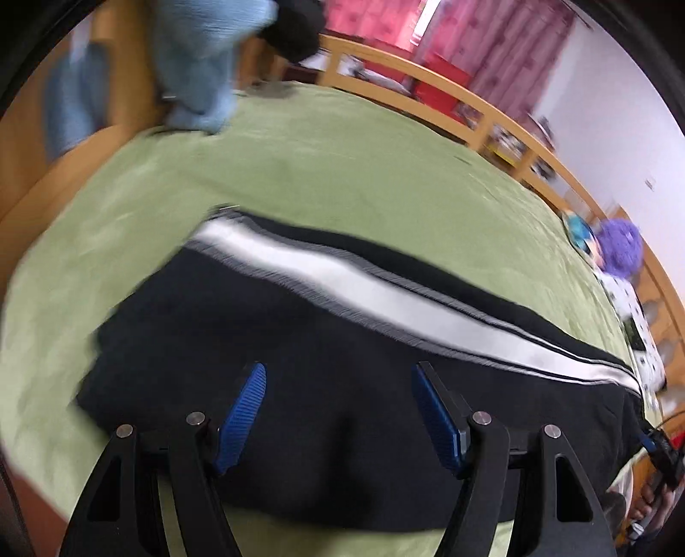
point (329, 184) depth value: 36.7 cm
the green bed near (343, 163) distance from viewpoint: 42.8 cm
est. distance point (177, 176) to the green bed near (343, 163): 28.2 cm
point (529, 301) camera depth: 36.9 cm
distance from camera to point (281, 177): 34.4 cm
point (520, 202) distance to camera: 75.6 cm
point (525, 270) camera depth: 43.4 cm
